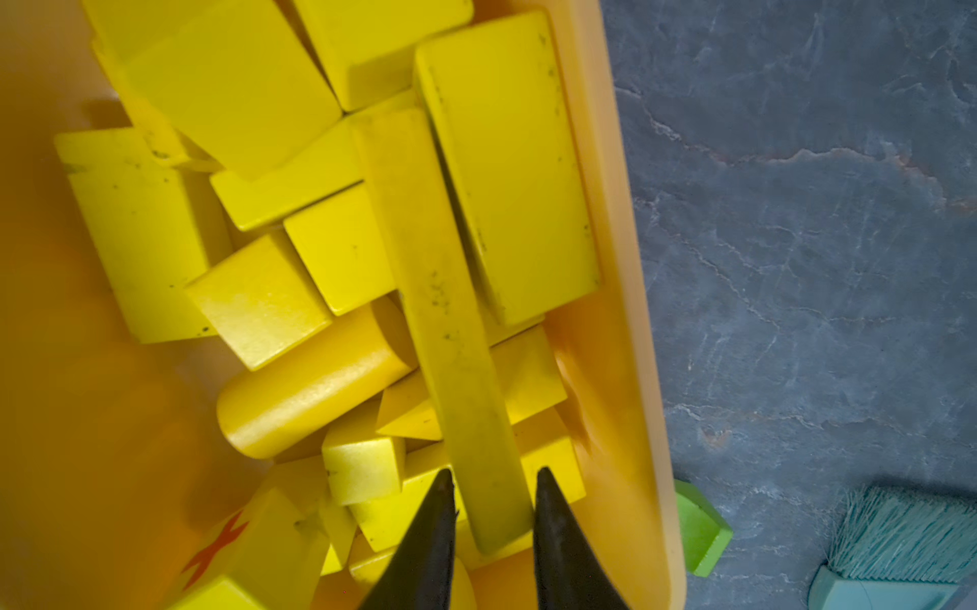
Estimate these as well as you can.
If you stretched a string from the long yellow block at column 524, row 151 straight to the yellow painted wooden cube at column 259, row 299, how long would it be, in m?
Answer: About 0.085 m.
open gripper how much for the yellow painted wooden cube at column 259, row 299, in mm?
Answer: It's about 31 mm across.
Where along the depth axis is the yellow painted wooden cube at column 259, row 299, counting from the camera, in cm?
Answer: Estimated at 10.1 cm.
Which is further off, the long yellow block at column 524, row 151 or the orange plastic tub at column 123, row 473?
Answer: The orange plastic tub, it's more distant.
